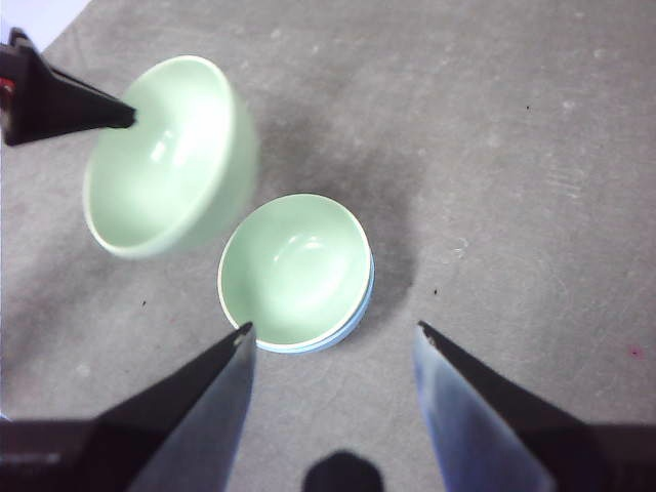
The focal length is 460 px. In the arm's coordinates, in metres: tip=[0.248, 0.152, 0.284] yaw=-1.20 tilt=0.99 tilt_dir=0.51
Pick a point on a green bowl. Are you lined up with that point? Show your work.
Green bowl: pixel (169, 179)
Going straight down, the gripper lands at: (401, 478)
Error right in the image ~ -0.181 m
Error up in the image ~ 0.225 m
Image right, in the arm's axes = (cos(yaw), sin(yaw)) = (cos(-1.20), sin(-1.20)) = (0.362, -0.932)
Image up, in the arm's axes = (-sin(yaw), cos(yaw)) = (0.932, 0.362)
Move = error right * image right + error up * image up = -0.181 * (0.362, -0.932) + 0.225 * (0.932, 0.362) = (0.144, 0.250) m
New position = tip + move = (0.248, 0.152) + (0.144, 0.250) = (0.392, 0.402) m
Length of the move = sqrt(0.144**2 + 0.250**2) = 0.289 m
Lined up (within 0.02 m)? 0.289 >= 0.02, so no
